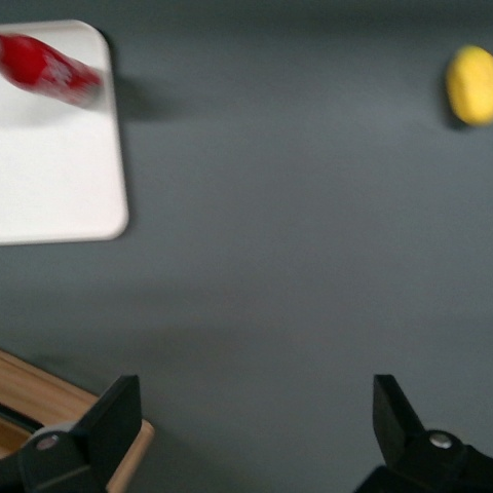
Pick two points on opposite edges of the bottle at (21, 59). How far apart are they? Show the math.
Real size ≈ 4.9 cm
Edges: (10, 82), (32, 37)
Apparent size = sqrt((32 - 10)^2 + (82 - 37)^2) = 50 px
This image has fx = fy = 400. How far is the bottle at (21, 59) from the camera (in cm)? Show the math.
Depth = focal length * real size / apparent size = 400 * 4.9 / 50 = 39.2 cm
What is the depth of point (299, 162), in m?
0.513
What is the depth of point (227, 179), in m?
0.517
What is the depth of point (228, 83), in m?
0.495
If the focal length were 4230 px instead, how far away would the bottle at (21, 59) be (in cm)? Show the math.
Depth = focal length * real size / apparent size = 4230 * 4.9 / 50 = 414.5 cm
